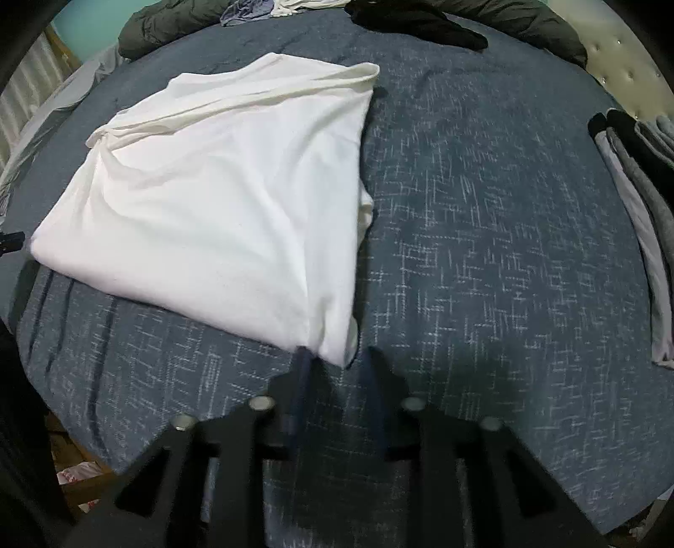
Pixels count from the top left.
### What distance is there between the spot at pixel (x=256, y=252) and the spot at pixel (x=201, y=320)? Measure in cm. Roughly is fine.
5 cm.

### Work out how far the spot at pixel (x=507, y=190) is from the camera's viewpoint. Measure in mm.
159 mm.

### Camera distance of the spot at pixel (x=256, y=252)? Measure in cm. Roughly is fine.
14 cm.

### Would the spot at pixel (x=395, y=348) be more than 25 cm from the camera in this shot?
Nope.

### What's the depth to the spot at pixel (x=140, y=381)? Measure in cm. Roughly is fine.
13 cm.

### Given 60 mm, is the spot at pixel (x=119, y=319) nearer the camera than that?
Nope.

